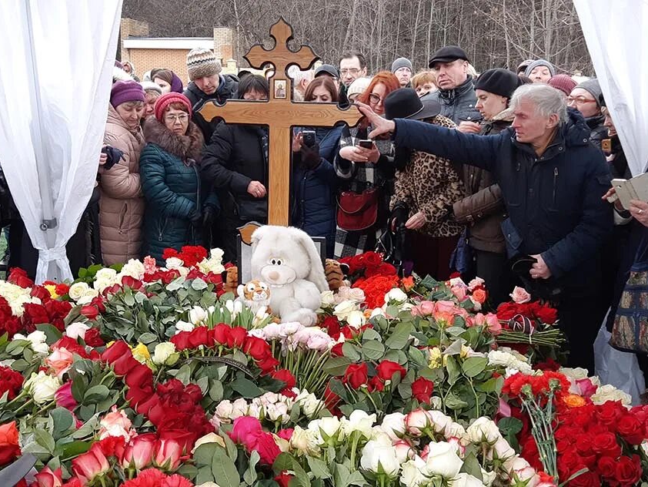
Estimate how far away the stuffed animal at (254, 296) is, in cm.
267.8
